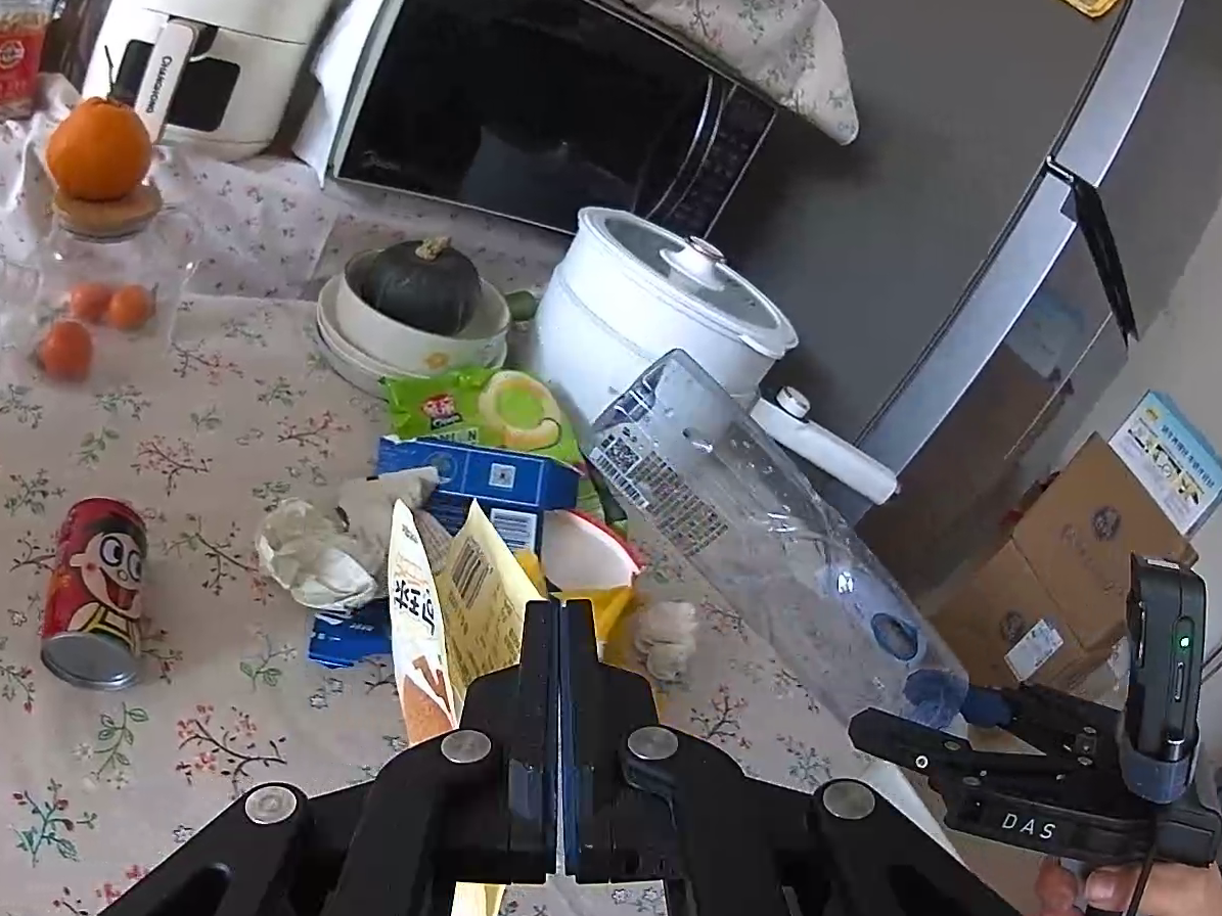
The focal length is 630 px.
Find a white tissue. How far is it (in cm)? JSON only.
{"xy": [667, 625], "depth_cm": 41.3}
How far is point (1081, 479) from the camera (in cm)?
96.1
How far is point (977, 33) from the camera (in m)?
0.545
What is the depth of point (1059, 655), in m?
0.930
